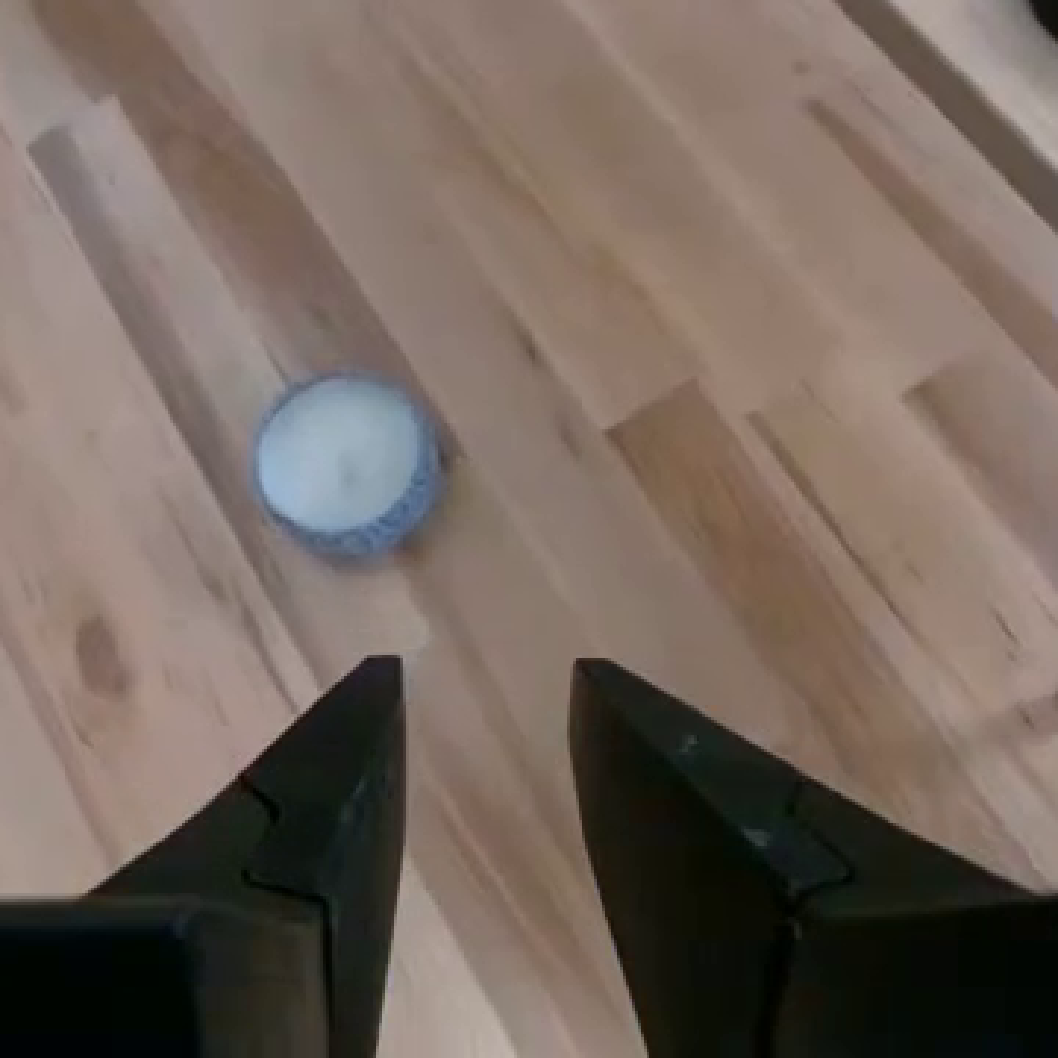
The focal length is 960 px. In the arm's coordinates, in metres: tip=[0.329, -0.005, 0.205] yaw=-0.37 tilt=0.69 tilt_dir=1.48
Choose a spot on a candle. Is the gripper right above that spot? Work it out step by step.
Candle: pixel (351, 462)
Where the gripper would land: (593, 777)
Offset right in the picture ≈ -0.073 m
Offset up in the picture ≈ 0.103 m
Picture right, in the arm's axes = (cos(yaw), sin(yaw)) = (cos(-0.37), sin(-0.37)) = (0.932, -0.362)
Picture up, in the arm's axes = (-sin(yaw), cos(yaw)) = (0.362, 0.932)
Move = offset right · picture right + offset up · picture up = -0.073 · (0.932, -0.362) + 0.103 · (0.362, 0.932) = (-0.031, 0.122) m
New position = tip + move = (0.329, -0.005) + (-0.031, 0.122) = (0.298, 0.117) m
Distance to move = √((-0.031)² + 0.122²) = 0.126 m
Lined up (within 0.02 m)? 0.126 ≥ 0.02, so no
